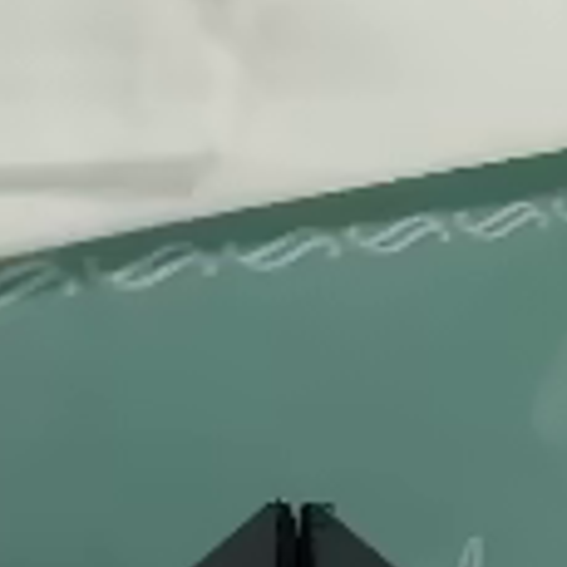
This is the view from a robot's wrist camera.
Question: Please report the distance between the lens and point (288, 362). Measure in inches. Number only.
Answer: 11.9

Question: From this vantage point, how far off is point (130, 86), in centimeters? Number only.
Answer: 27.4

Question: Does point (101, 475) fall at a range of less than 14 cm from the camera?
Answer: no

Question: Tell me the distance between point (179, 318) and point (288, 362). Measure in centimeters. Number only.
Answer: 3.3

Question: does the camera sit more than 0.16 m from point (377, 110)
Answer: yes

